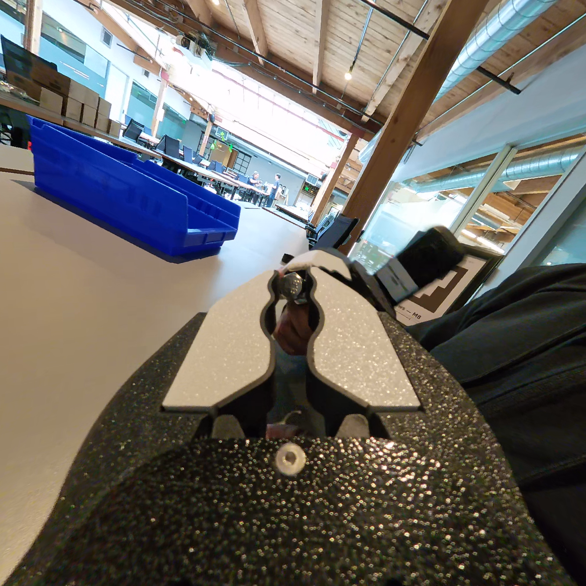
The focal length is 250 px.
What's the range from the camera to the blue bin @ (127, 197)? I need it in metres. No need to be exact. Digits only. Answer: 0.38
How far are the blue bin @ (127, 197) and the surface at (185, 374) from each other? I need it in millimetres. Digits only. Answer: 417
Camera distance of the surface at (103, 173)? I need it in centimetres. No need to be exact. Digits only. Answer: 37
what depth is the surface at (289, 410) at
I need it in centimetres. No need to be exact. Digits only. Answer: 22
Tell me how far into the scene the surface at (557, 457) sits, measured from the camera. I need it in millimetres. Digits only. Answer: 145
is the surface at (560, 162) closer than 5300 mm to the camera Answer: Yep
